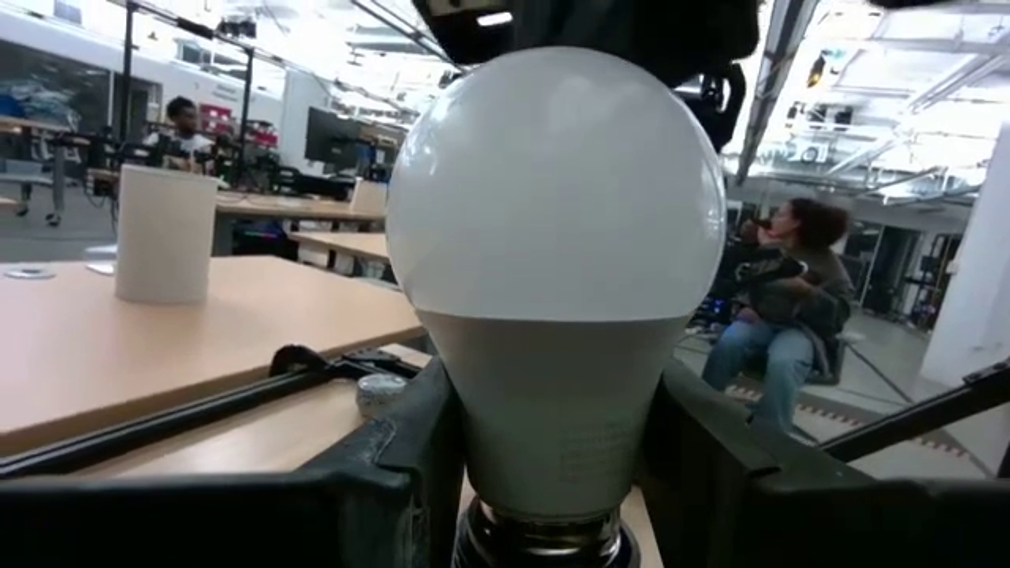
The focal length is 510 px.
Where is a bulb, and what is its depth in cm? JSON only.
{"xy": [556, 207], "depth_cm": 6.5}
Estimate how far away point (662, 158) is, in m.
0.067
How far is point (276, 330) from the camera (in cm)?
91.0
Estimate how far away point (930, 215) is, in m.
4.851
